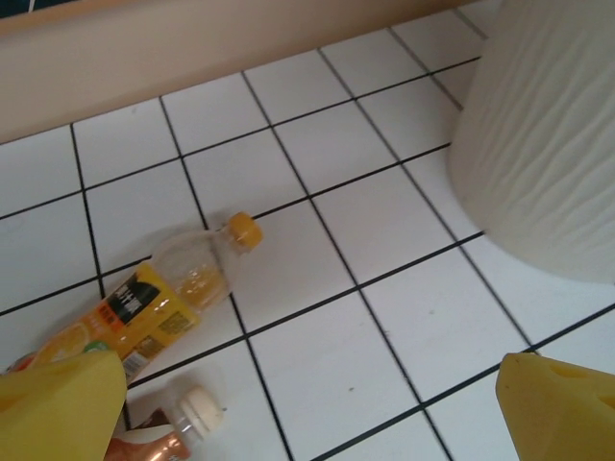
Q: How far is the cream bin at column 548, row 134 from where the picture was taken? I need it in mm.
A: 228
Q: Pixel column 470, row 300 is less than 200 mm from camera, true?
A: No
Q: Looking at this photo, what's the depth of pixel column 355, row 368? I need it in mm.
A: 287
Q: So how far away from us is the white cap at column 201, row 410 in this picture? I need it in mm.
A: 247
